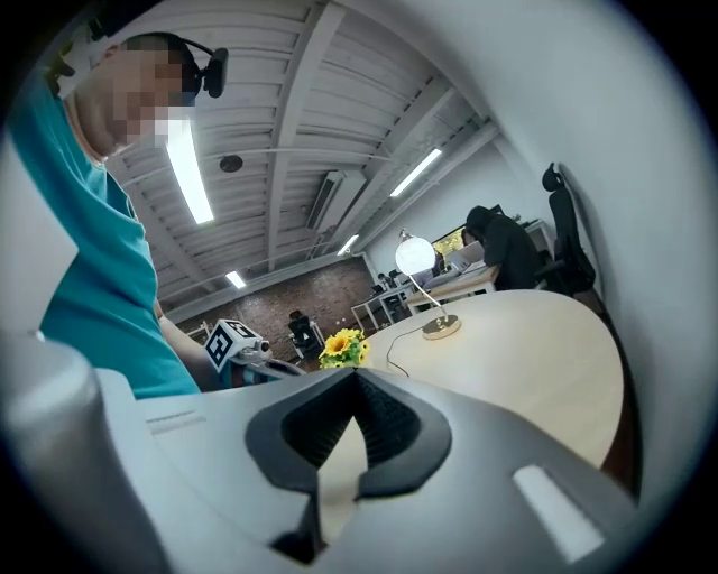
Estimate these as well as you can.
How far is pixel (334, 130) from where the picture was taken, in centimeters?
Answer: 235
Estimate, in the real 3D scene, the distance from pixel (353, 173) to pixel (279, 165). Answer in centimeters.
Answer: 173
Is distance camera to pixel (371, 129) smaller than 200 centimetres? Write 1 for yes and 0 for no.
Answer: 0
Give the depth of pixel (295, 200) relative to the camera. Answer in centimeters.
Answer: 346
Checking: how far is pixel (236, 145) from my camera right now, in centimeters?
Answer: 169
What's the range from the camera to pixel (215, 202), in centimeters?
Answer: 230
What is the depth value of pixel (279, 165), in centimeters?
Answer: 237
